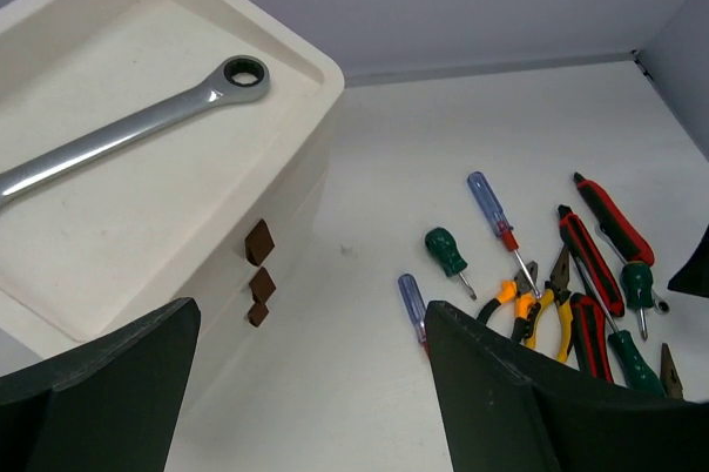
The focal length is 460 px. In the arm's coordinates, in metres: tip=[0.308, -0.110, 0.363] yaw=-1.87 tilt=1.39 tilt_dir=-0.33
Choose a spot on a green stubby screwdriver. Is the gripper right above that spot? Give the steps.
Green stubby screwdriver: at (441, 245)
Spot straight below the gripper: (270, 440)
Gap right in the picture ≈ 0.186 m
Gap up in the picture ≈ 0.214 m
Picture right, in the arm's axes = (cos(yaw), sin(yaw)) = (cos(-1.87), sin(-1.87)) = (-0.295, -0.956)
Picture up, in the arm's axes = (-sin(yaw), cos(yaw)) = (0.956, -0.295)
Move = gap right × picture right + gap up × picture up = 0.186 × (-0.295, -0.956) + 0.214 × (0.956, -0.295) = (0.150, -0.241) m
Goal = tip + move = (0.308, -0.110) + (0.150, -0.241) = (0.458, -0.351) m
Distance to move = √(0.150² + (-0.241)²) = 0.284 m
Lined up (within 0.02 m)? 0.284 ≥ 0.02, so no
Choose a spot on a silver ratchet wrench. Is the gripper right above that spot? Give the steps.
Silver ratchet wrench: at (241, 81)
Spot straight below the gripper: (270, 440)
Gap right in the picture ≈ -0.044 m
Gap up in the picture ≈ 0.211 m
Picture right, in the arm's axes = (cos(yaw), sin(yaw)) = (cos(-1.87), sin(-1.87)) = (-0.295, -0.956)
Picture up, in the arm's axes = (-sin(yaw), cos(yaw)) = (0.956, -0.295)
Move = gap right × picture right + gap up × picture up = -0.044 × (-0.295, -0.956) + 0.211 × (0.956, -0.295) = (0.215, -0.020) m
Goal = tip + move = (0.308, -0.110) + (0.215, -0.020) = (0.523, -0.130) m
Distance to move = √(0.215² + (-0.020)²) = 0.216 m
Lined up (within 0.02 m)? 0.216 ≥ 0.02, so no
